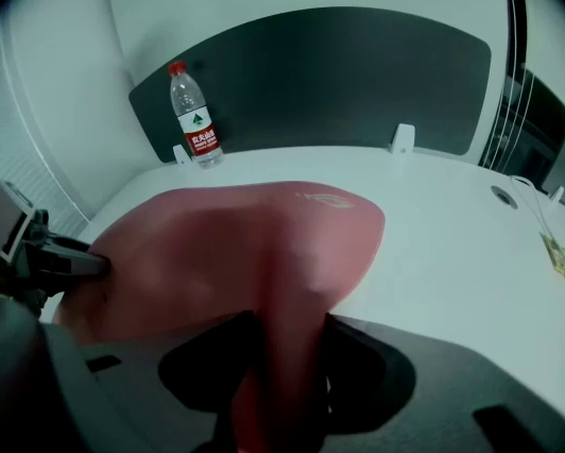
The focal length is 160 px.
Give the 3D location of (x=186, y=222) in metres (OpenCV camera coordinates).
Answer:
(-0.126, -0.006, 0.192)

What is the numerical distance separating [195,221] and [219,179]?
135 mm

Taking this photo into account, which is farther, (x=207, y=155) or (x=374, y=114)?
(x=207, y=155)

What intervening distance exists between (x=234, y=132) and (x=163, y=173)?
0.278 m

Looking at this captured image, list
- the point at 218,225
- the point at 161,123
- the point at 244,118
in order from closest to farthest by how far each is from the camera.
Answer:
the point at 218,225, the point at 244,118, the point at 161,123

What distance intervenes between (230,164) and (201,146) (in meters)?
0.073

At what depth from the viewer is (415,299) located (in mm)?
98

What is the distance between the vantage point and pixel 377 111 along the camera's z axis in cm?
22.5

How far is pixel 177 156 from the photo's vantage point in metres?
0.391

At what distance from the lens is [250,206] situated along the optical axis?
18.2cm

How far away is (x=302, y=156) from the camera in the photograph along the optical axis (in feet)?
0.947

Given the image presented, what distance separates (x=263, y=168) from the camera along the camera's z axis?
0.283m

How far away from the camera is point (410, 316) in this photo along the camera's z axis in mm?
90

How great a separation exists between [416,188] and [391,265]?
0.142m

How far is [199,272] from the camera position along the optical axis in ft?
0.469

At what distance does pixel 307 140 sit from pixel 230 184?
0.588ft

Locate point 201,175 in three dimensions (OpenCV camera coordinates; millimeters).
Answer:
(-177, -112, 323)

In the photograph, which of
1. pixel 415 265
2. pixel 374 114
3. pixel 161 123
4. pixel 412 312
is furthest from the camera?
pixel 161 123

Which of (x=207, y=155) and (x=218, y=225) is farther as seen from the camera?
(x=207, y=155)

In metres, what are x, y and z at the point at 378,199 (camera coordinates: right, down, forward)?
(0.118, -0.035, 0.179)

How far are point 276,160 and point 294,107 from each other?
0.347 ft

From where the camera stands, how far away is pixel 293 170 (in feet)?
0.849

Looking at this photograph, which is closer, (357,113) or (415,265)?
(415,265)
